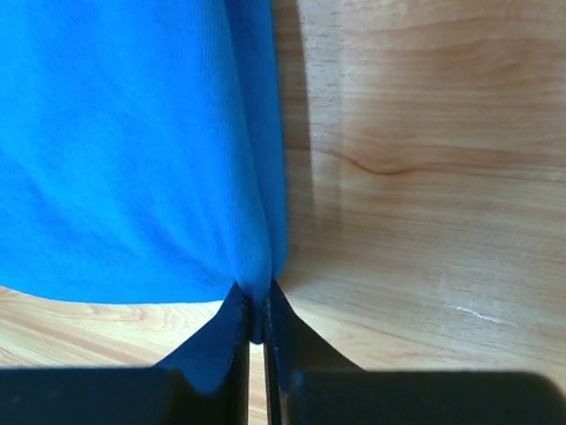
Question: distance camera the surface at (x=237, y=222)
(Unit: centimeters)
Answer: The surface at (x=237, y=222) sits about 12.0 centimeters away.

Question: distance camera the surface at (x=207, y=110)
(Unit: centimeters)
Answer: The surface at (x=207, y=110) sits about 10.9 centimeters away.

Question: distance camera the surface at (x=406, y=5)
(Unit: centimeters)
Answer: The surface at (x=406, y=5) sits about 8.9 centimeters away.

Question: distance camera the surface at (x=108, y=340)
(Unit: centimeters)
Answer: The surface at (x=108, y=340) sits about 21.2 centimeters away.

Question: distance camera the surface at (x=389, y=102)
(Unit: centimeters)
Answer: The surface at (x=389, y=102) sits about 10.1 centimeters away.

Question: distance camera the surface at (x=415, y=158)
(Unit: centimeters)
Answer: The surface at (x=415, y=158) sits about 10.6 centimeters away.

